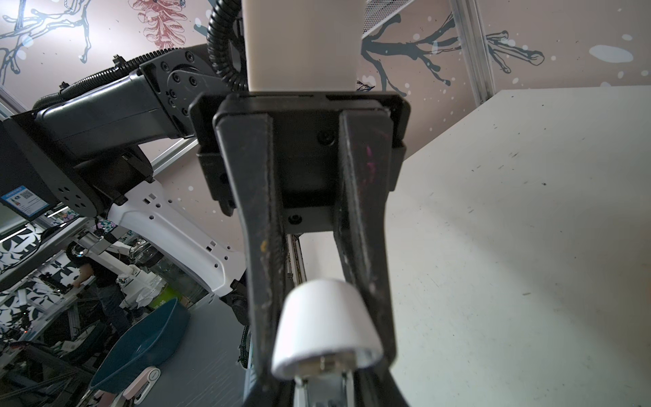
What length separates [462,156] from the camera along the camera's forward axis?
53.0 cm

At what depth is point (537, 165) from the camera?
400 millimetres

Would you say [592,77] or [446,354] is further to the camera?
[592,77]

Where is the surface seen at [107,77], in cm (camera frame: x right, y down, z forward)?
(-20.8, -10.9, 21.8)

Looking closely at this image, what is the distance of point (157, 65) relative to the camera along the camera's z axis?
0.170 metres

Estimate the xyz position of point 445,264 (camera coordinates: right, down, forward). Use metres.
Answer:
(0.191, 0.096, 0.363)

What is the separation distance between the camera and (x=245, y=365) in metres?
0.428

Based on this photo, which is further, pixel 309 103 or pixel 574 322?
pixel 574 322

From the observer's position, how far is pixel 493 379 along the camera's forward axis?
0.240 m

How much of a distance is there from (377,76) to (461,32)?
0.261m

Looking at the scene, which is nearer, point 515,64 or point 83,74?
point 83,74

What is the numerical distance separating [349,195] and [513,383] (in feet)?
0.969

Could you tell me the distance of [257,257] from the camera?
62 mm

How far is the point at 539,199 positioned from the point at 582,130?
0.566ft

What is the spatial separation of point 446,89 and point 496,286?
0.589m

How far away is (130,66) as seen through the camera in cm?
19.8

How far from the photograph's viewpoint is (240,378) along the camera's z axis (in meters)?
0.416
